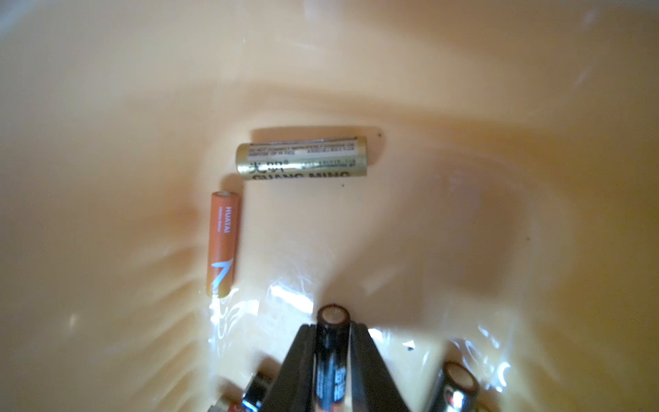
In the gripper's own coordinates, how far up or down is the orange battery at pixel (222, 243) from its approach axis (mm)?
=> For the arm to point straight at the orange battery at pixel (222, 243), its up/down shift in the gripper's frame is 32 mm up.
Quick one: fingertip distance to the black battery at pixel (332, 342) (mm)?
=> The fingertips are 13 mm from the black battery at pixel (332, 342).
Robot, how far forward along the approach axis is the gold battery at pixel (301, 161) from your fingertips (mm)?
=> That'd be 14 mm.
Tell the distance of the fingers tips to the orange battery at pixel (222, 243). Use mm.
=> That's about 57 mm.
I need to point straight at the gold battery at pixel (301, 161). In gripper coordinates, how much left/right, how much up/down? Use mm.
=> To center the gold battery at pixel (301, 161) on the tool axis, the gripper moves 10 mm left and 65 mm up.
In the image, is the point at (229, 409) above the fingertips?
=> No.
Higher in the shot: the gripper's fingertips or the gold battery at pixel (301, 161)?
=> The gold battery at pixel (301, 161) is higher in the shot.
